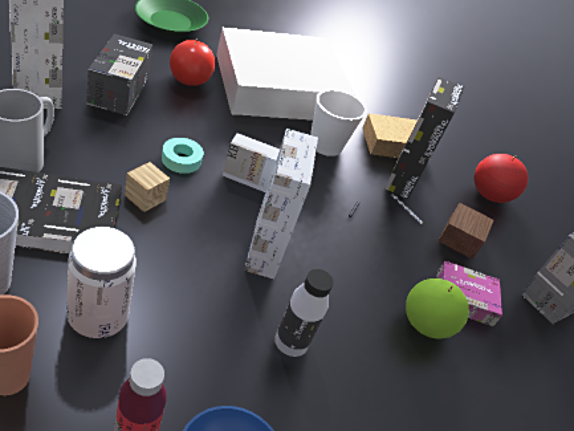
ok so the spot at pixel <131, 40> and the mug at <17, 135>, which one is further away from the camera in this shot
I think the spot at pixel <131, 40>.
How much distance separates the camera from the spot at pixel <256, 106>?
Its depth is about 108.6 centimetres.
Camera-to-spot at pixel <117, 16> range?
The camera is 123.0 centimetres from the spot at pixel <117, 16>.
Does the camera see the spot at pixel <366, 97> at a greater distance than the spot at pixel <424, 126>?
Yes
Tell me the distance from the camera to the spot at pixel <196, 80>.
Looks like 108.6 centimetres.
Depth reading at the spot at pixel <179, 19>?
Its depth is about 127.5 centimetres.
